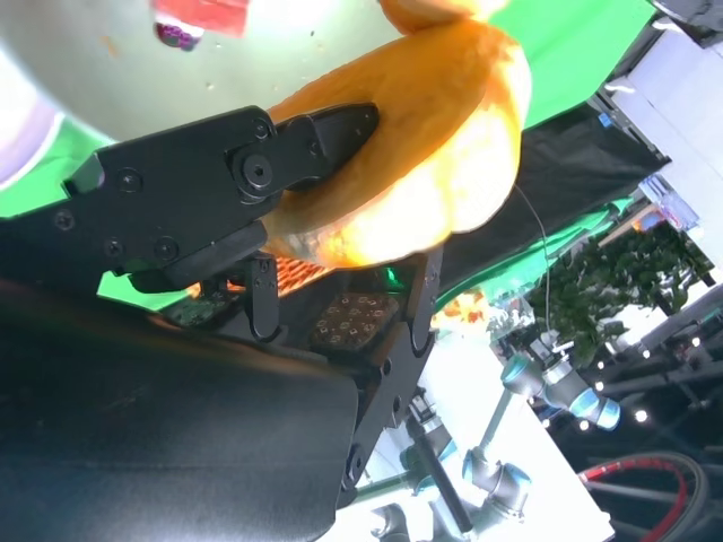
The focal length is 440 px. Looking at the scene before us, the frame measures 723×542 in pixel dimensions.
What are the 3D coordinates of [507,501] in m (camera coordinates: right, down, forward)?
(0.484, 0.803, 1.504)

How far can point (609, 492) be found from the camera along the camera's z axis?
4.933m

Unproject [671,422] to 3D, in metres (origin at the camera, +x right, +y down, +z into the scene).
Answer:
(3.376, 1.701, 4.823)

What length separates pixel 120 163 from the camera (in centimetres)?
6.5

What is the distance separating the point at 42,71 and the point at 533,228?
92.3 cm

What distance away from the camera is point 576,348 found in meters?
3.972

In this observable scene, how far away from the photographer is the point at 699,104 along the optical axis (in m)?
2.109

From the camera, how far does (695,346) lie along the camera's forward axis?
15.838 ft

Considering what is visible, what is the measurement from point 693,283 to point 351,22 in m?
4.825

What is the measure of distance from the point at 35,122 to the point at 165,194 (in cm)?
22.5

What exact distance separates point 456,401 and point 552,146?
1.183 meters

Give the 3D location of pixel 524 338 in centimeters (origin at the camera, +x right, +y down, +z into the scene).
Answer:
(40.7, 17.7, 113.7)

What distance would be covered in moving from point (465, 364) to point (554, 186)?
3.565 ft

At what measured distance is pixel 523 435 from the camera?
1850mm

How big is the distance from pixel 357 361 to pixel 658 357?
6044 mm

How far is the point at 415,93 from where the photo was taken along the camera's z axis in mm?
100

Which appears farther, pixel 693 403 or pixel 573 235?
pixel 693 403

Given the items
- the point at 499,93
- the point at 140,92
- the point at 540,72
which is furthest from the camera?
the point at 540,72

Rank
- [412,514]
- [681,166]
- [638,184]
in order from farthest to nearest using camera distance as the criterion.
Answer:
[681,166] → [412,514] → [638,184]

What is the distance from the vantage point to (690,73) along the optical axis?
208.8 centimetres

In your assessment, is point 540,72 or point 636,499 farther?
point 636,499

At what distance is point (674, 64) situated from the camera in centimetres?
213.7

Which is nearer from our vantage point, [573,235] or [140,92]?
[140,92]
